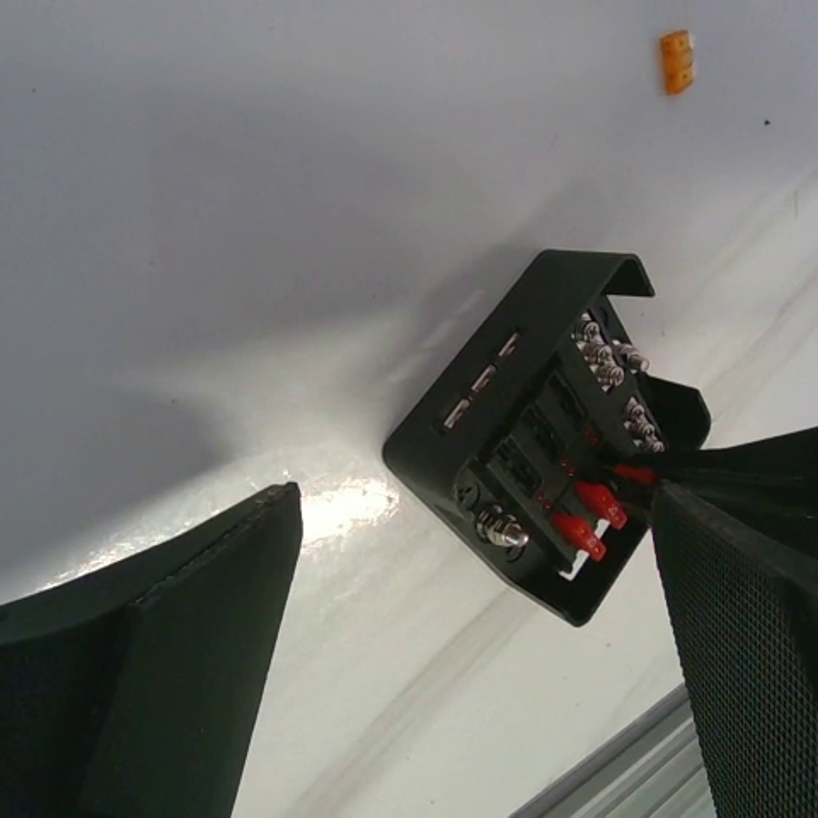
Counting only the direction the gripper points, the red fuse @ (x=595, y=495) is ahead of the jaw tips by 3.3 centimeters.
To reach the small orange fuse @ (x=677, y=46), the hand has to go right.
To center on the red fuse @ (x=595, y=495), the arm must translate right.
The fingertips would draw level with the small orange fuse @ (x=677, y=46) after a forward move of 15.8 centimeters.
